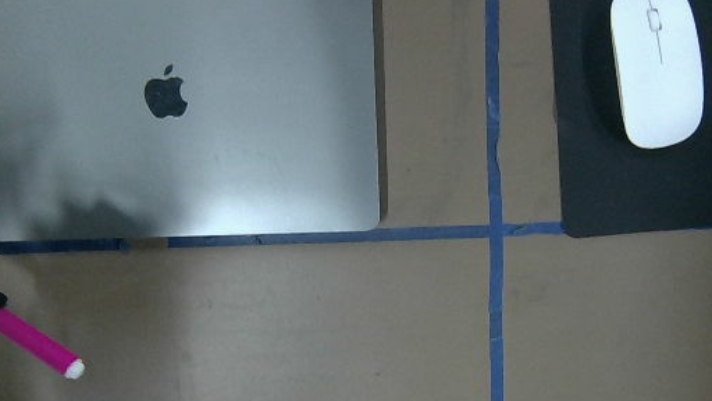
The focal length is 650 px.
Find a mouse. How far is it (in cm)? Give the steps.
Pixel: (657, 48)
Opposite edges: (616, 70), (701, 58)
Apparent size = √((701 − 616)² + (70 − 58)²) = 86 px
True size ≈ 5.9 cm
Depth = focal length × true size ÷ apparent size = 650 × 5.9 ÷ 86 = 44.6 cm
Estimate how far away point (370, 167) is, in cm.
47.7
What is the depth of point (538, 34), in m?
0.47
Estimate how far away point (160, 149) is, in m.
0.48
